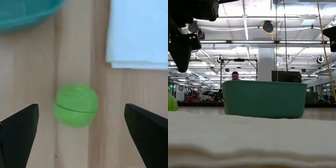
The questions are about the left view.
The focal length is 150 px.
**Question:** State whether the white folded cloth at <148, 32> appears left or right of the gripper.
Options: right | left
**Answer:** right

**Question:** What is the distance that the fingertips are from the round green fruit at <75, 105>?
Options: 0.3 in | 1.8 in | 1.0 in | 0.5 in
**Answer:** 1.8 in

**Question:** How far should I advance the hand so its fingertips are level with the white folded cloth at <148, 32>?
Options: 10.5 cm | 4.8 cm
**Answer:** 10.5 cm

